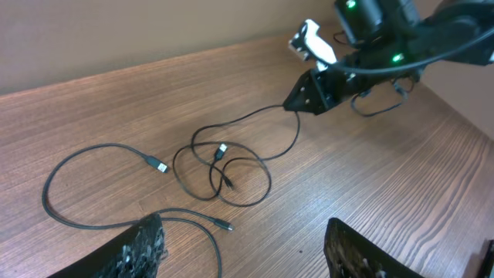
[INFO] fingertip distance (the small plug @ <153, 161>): 35.6 centimetres.
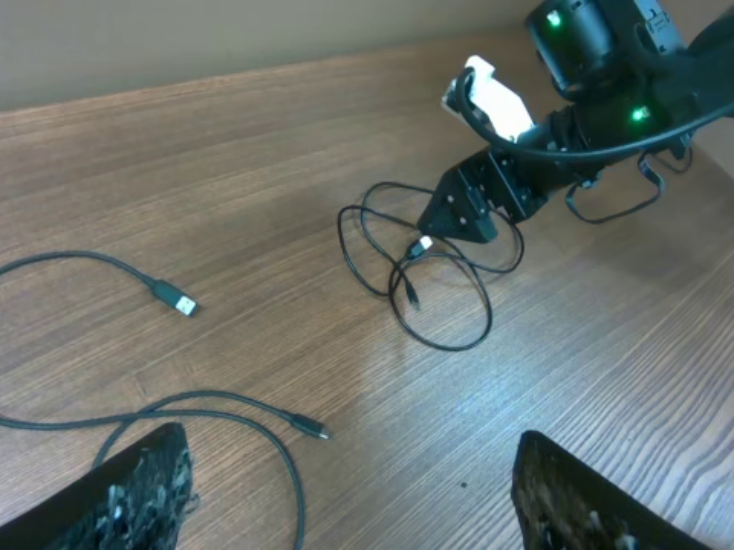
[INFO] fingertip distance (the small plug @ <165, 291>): 33.6 centimetres.
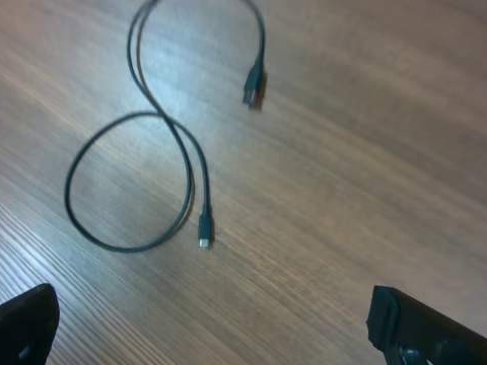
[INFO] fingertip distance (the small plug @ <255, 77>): 26.5 centimetres.
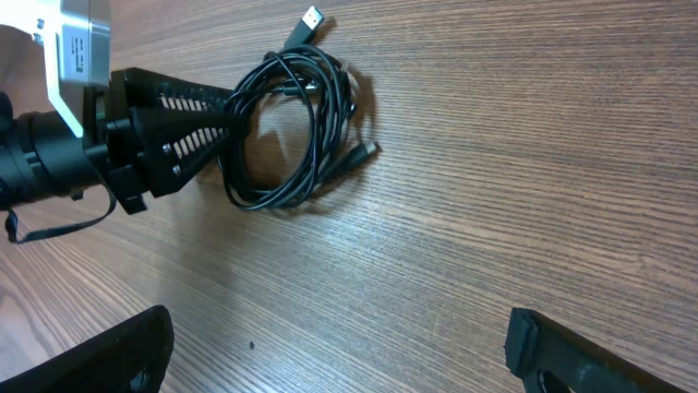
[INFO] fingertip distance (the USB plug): 23.7 centimetres.
